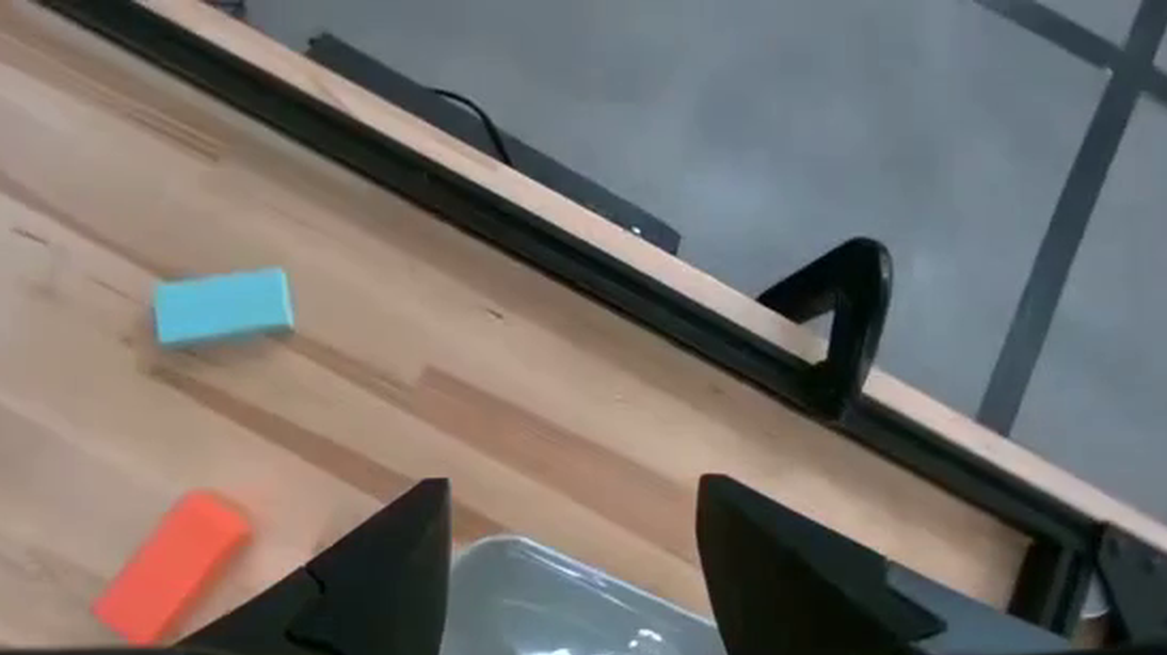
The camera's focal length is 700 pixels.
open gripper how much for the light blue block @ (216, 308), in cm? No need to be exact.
3 cm
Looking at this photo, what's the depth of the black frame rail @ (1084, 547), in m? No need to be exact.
0.36 m
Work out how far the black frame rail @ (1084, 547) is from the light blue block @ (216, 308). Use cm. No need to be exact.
46 cm
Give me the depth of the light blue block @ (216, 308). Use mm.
332 mm
